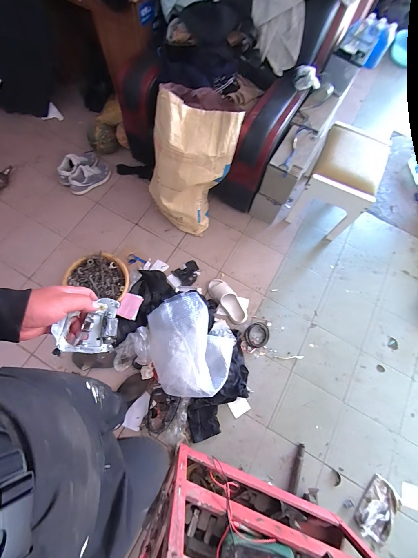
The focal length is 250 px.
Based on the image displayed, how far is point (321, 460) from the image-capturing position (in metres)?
1.180

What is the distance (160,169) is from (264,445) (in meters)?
1.422

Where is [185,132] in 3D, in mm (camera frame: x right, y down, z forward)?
(-102, -640, 1075)

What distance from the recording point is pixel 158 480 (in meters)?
0.617

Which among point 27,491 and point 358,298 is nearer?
point 27,491

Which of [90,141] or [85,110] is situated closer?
[90,141]

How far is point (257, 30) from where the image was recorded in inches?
46.40

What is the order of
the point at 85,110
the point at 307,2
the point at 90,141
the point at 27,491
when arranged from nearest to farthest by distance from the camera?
1. the point at 27,491
2. the point at 307,2
3. the point at 90,141
4. the point at 85,110

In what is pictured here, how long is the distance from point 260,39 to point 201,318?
140.2 centimetres

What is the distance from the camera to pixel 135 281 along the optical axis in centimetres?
131.3

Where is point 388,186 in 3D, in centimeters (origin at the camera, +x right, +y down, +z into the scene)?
(125.9, -65.1, 172.8)

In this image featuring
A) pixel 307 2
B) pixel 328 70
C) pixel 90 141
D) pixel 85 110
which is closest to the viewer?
pixel 307 2

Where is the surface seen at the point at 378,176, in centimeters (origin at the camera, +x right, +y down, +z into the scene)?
(88.8, -53.5, 128.9)

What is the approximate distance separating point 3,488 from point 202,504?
2.324ft

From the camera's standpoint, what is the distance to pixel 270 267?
1.499 meters

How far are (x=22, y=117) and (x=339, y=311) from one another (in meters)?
2.374

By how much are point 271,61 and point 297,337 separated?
145.9 centimetres

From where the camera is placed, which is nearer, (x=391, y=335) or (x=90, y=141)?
(x=391, y=335)

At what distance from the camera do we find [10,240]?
1.445 metres

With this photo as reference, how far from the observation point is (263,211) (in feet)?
5.006

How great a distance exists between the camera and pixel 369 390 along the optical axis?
51.47 inches

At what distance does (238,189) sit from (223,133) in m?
0.394

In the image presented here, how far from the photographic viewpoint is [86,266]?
1.322m
